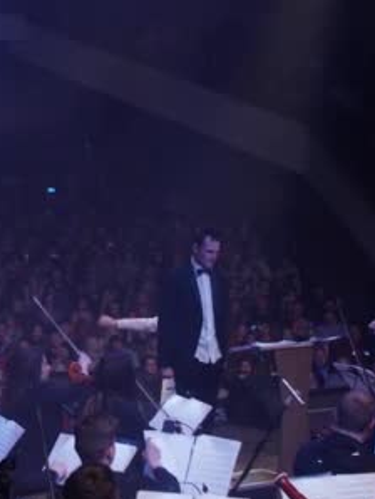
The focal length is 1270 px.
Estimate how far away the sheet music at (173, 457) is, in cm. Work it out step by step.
Edge pixels: (182, 434), (182, 491)
Physical size ≈ 27.0 cm
Size in the image = 491 − 434 = 57 px
Depth = focal length × physical size ÷ size in the image = 1270 × 27.0 ÷ 57 = 601.6 cm
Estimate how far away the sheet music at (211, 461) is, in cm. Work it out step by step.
Edge pixels: (217, 436), (205, 493)
Physical size ≈ 26.7 cm
Size in the image = √((217 − 205)² + (493 − 436)²) = 58 px
Depth = focal length × physical size ÷ size in the image = 1270 × 26.7 ÷ 58 = 584.6 cm
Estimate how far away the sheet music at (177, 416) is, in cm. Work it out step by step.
Edge pixels: (148, 426), (213, 408)
Physical size ≈ 37.5 cm
Size in the image = √((213 − 148)² + (426 − 408)²) = 67 px
Depth = focal length × physical size ÷ size in the image = 1270 × 37.5 ÷ 67 = 710.8 cm
